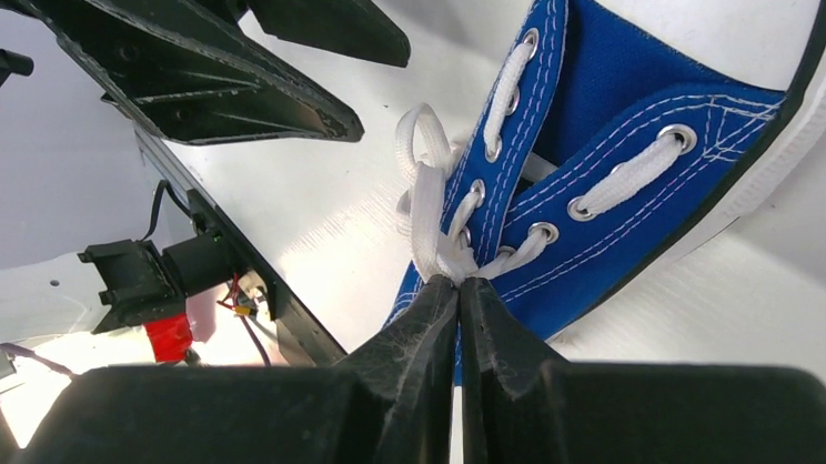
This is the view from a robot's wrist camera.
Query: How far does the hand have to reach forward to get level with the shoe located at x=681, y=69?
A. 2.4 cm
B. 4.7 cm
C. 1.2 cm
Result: A.
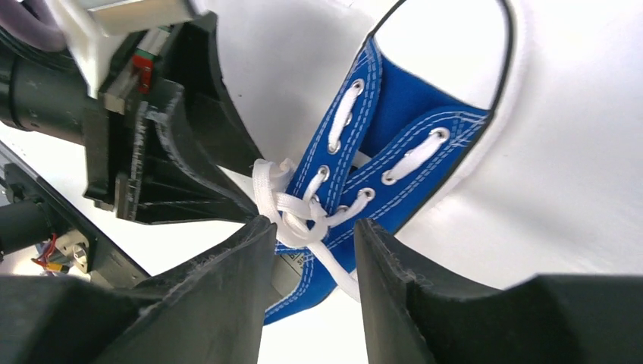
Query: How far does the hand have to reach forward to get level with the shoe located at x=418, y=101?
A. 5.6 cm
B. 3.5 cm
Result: A.
